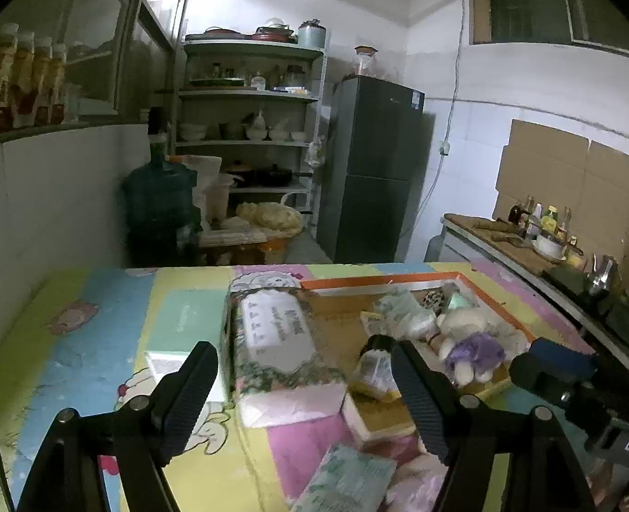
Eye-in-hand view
From the camera, how far is the floral tissue pack at (x=277, y=339)?

22.4 cm

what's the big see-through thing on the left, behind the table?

a large water jug

Which of the small green packet at (x=346, y=495) and the mint-green carton at (x=186, y=321) is at the greater distance from the camera?

the mint-green carton

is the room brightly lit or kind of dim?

it's kind of dim, with dull indoor light.

How long would a straight line from the mint-green carton at (x=186, y=321) to the table at (x=81, y=353) be?

16.5 cm

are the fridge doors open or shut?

the fridge doors are shut.

